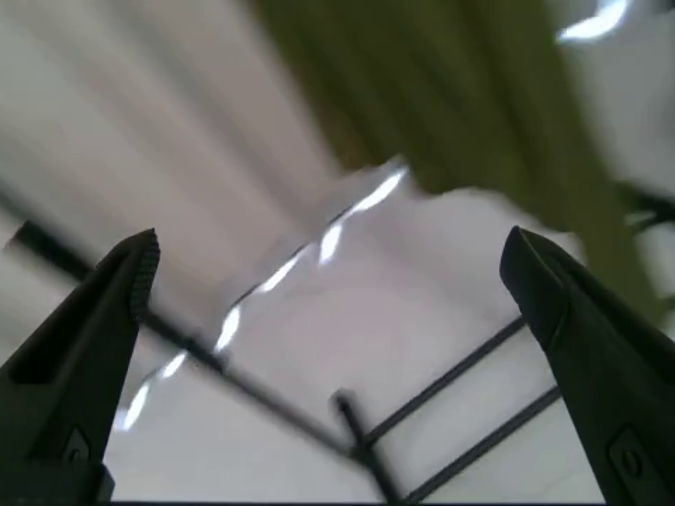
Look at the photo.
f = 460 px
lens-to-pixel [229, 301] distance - 140.0 centimetres.
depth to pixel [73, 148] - 100.4 centimetres.
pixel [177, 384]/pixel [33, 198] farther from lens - Pixel [177, 384].
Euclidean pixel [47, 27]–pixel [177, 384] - 97.4 centimetres.
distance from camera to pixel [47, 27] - 87.2 centimetres.
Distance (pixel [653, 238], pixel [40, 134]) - 125.9 centimetres.
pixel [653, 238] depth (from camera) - 88.2 centimetres.
